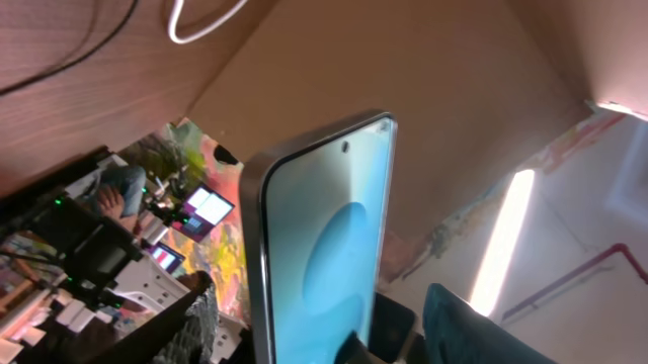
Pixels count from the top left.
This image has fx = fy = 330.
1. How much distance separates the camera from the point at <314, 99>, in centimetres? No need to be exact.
88cm.
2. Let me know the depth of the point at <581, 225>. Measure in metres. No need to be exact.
2.42m.
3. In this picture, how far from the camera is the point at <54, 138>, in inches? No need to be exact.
15in.
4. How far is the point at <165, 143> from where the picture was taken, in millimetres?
2375mm.
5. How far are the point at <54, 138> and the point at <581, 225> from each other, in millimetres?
3053mm.
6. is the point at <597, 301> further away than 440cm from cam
No.
